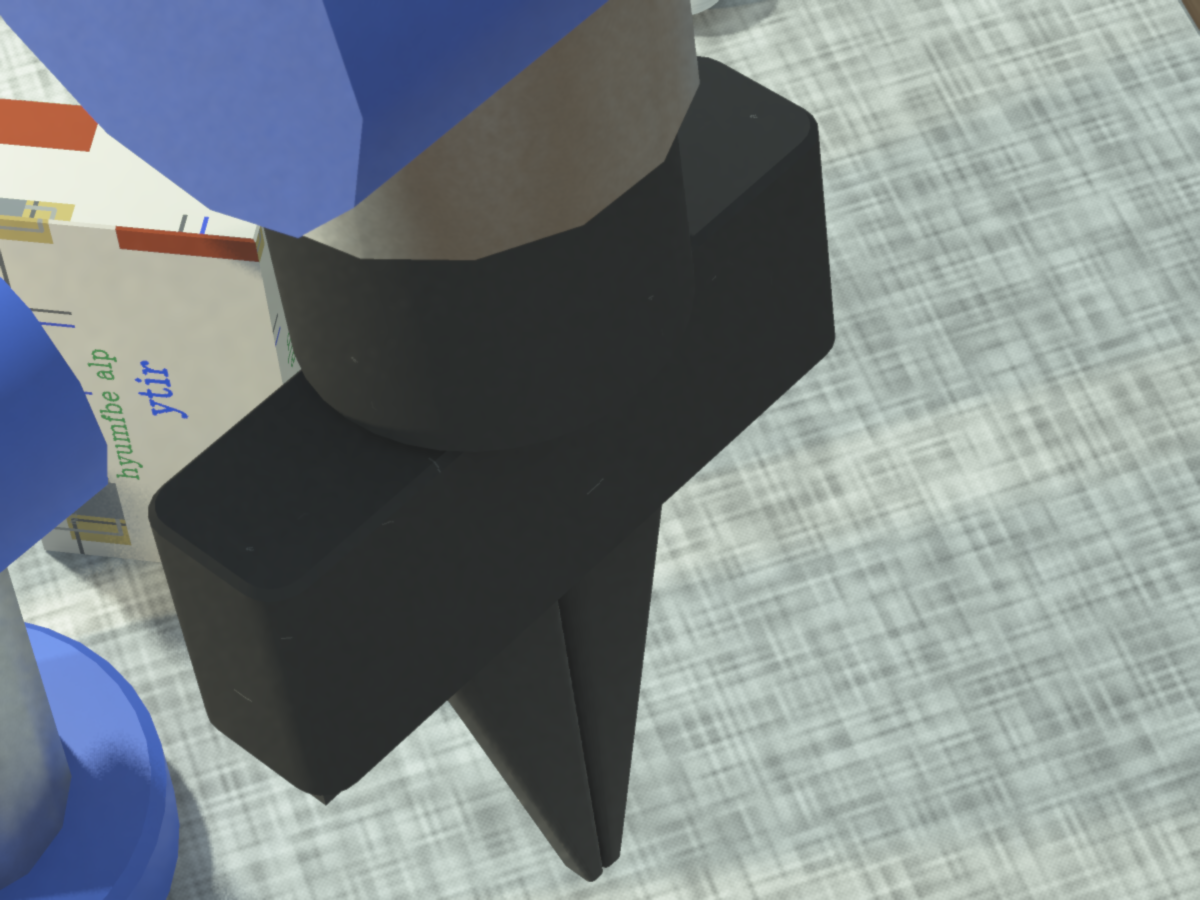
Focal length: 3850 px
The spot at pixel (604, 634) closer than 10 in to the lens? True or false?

false

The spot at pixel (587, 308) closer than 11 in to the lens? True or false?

false

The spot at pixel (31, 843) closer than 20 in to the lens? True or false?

false

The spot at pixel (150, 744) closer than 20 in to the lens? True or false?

false

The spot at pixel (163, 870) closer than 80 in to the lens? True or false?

true

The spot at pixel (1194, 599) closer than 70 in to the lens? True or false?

true

